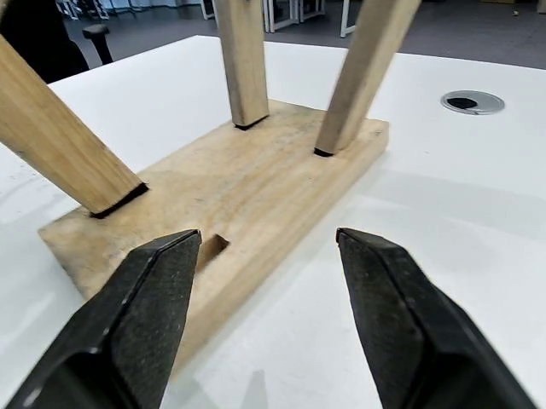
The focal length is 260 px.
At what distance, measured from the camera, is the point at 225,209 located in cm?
17.1

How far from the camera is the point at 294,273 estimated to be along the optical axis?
0.161m

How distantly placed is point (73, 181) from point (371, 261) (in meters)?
0.181

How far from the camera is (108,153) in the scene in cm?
17.3

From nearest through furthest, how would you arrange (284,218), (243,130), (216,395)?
(216,395) < (284,218) < (243,130)

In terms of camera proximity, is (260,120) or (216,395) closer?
(216,395)

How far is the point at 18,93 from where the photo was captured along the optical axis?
130 millimetres

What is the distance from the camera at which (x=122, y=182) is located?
7.25 inches

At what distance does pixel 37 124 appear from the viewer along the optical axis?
141 mm

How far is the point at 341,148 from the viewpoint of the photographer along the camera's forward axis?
20.3cm

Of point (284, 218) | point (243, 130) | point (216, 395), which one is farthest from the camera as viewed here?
point (243, 130)

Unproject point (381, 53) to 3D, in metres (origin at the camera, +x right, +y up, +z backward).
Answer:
(0.067, 0.102, -0.157)

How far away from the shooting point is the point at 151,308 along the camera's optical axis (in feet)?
0.212

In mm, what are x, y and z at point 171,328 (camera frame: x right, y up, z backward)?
(-29, -31, -75)

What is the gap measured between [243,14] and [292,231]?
0.557 feet

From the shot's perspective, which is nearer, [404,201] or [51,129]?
[51,129]

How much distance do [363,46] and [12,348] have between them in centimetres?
27.4

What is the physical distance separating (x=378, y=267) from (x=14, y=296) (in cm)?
23.0

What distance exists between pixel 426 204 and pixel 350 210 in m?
0.055

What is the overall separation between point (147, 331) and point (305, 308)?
0.327 ft

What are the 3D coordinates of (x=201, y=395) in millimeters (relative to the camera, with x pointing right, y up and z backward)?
(-33, -84, -124)

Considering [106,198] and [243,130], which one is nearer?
[106,198]

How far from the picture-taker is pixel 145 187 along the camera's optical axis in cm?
19.7
